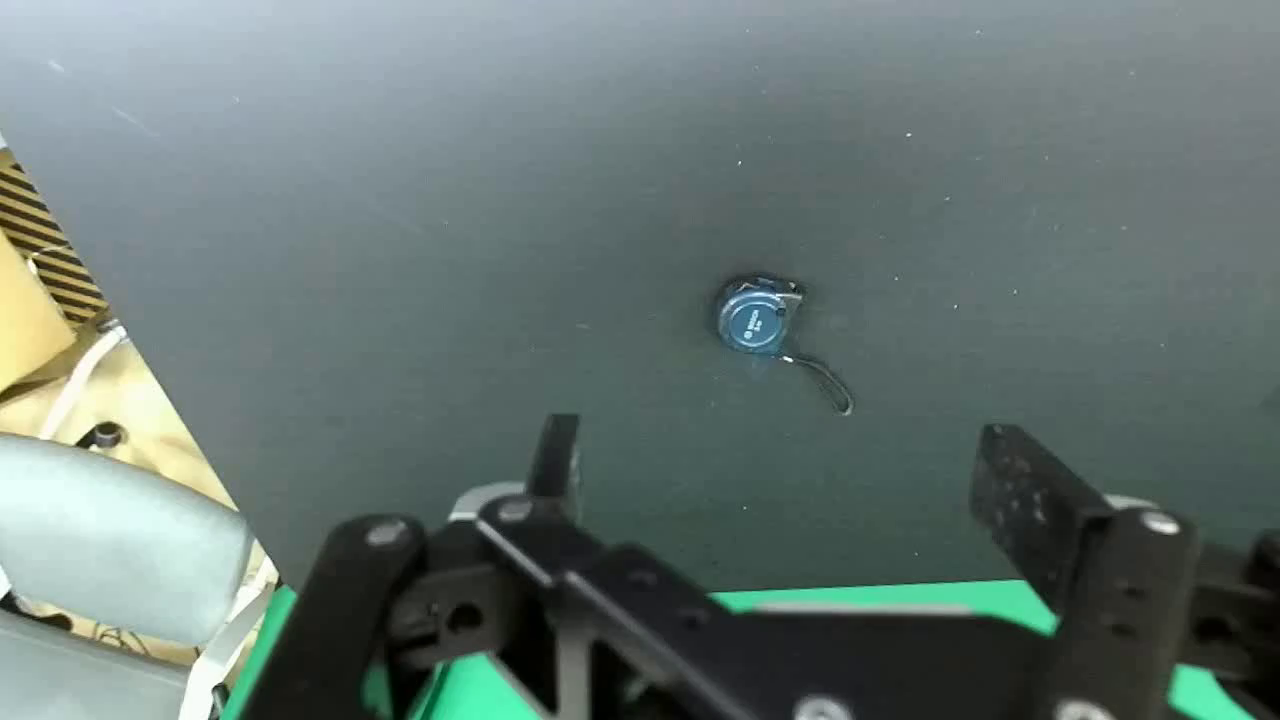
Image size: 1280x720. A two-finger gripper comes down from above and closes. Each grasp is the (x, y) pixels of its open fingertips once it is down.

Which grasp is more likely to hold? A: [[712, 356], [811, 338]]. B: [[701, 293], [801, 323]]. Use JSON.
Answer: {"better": "B", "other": "slips"}

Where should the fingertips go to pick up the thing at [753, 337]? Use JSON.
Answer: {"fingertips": [[705, 312], [809, 300]]}

